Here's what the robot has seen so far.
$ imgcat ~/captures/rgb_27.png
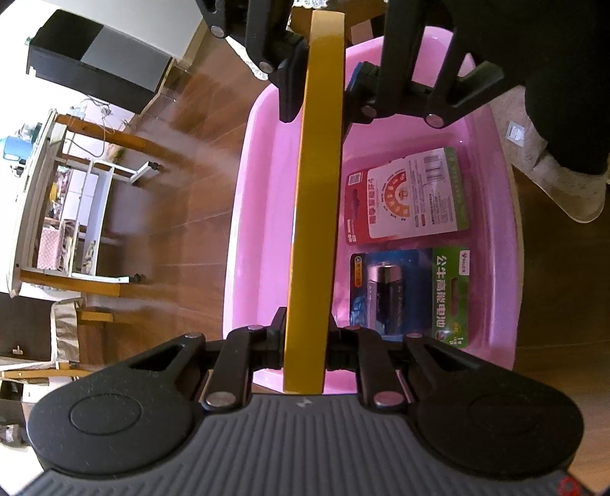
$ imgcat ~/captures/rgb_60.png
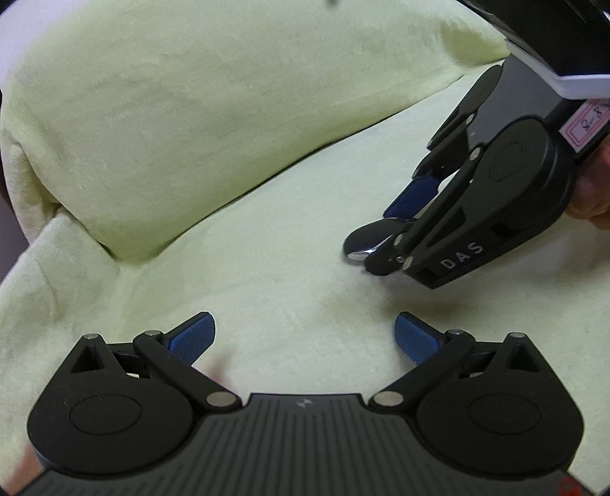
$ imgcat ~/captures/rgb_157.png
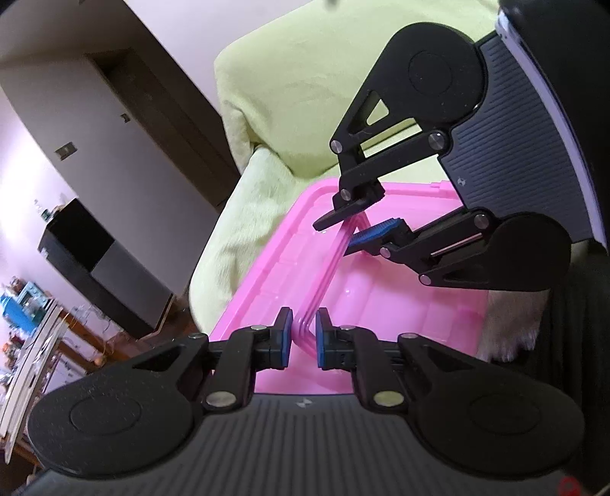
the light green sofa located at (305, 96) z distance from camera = 67.4 cm
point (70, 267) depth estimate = 117.4 cm
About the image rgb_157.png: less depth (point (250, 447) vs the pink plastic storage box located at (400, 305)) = point (250, 447)
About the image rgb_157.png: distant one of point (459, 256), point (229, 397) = point (459, 256)
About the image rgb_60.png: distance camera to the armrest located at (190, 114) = 31.5 cm
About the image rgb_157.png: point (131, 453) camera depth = 3.6 cm
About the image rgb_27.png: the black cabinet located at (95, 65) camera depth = 93.1 cm
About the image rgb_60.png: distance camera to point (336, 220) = 25.5 cm
